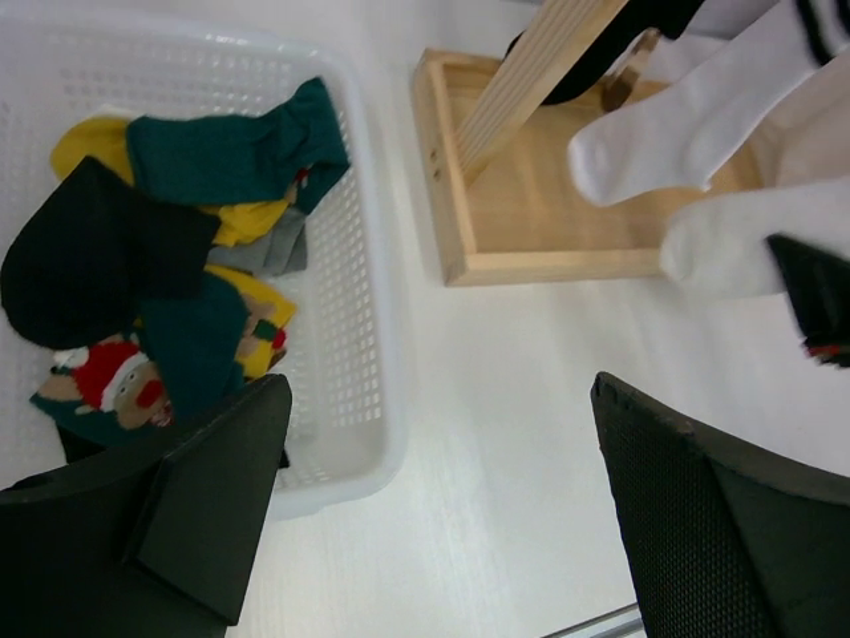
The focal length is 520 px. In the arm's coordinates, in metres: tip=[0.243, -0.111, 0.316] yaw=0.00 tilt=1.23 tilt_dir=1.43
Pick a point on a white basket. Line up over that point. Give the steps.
White basket: pixel (69, 60)
Where the gripper would land: (309, 455)
Error right in the image: about -0.198 m
Error up in the image: about 0.264 m
Image right, in the arm's axes = (cos(yaw), sin(yaw)) = (cos(0.00), sin(0.00)) = (1.000, 0.000)
Image up, in the arm's axes = (-sin(yaw), cos(yaw)) = (0.000, 1.000)
Move = error right * image right + error up * image up = -0.198 * (1.000, 0.000) + 0.264 * (0.000, 1.000) = (-0.198, 0.264) m
Target = tip + move = (0.243, -0.111) + (-0.198, 0.264) = (0.045, 0.153) m
Length of the move = sqrt((-0.198)^2 + 0.264^2) = 0.330 m
Lined up before moving (within 0.02 m)? 0.330 >= 0.02, so no
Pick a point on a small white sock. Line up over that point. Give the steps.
Small white sock: pixel (668, 140)
Where the gripper would land: (309, 455)
Error right in the image: about 0.242 m
Error up in the image: about 0.239 m
Image right, in the arm's axes = (cos(yaw), sin(yaw)) = (cos(0.00), sin(0.00)) = (1.000, 0.000)
Image up, in the arm's axes = (-sin(yaw), cos(yaw)) = (0.000, 1.000)
Move = error right * image right + error up * image up = 0.242 * (1.000, 0.000) + 0.239 * (0.000, 1.000) = (0.242, 0.239) m
Target = tip + move = (0.243, -0.111) + (0.242, 0.239) = (0.485, 0.128) m
Length of the move = sqrt(0.242^2 + 0.239^2) = 0.340 m
Lined up before moving (within 0.02 m)? 0.340 >= 0.02, so no
